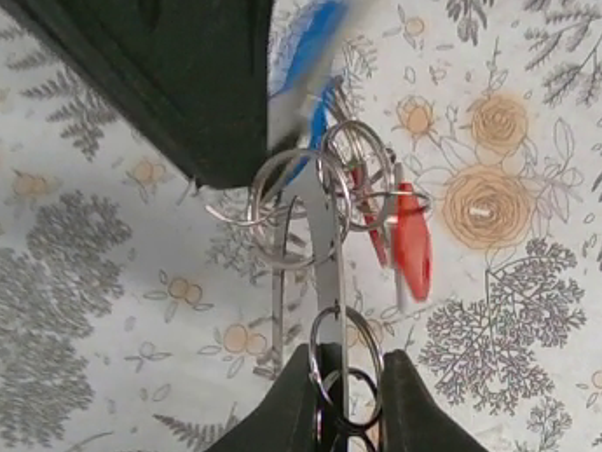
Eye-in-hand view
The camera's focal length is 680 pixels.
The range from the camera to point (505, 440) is 27.9cm.
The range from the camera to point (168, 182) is 33.5cm.
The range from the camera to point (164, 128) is 12.5cm.
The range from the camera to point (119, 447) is 30.6cm.
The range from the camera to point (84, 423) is 31.1cm.
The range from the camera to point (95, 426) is 31.0cm.
